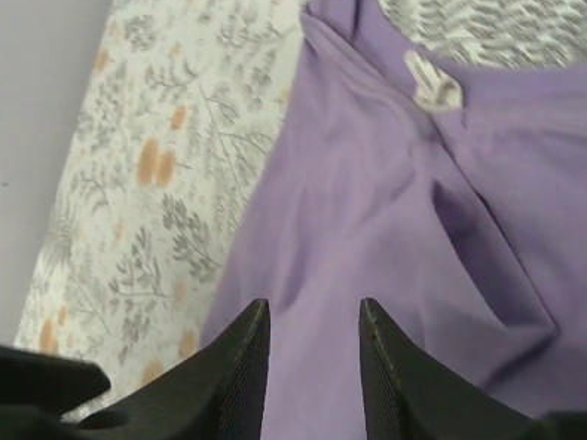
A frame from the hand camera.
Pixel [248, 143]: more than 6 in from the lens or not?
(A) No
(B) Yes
B
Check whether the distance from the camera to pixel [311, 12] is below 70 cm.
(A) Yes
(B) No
A
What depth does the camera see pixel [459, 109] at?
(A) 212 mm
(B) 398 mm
A
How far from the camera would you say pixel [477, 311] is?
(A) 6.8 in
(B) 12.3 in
A
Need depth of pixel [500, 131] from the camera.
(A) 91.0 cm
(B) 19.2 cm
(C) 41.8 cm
B
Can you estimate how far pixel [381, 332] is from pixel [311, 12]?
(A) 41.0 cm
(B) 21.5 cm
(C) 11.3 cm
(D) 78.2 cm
B
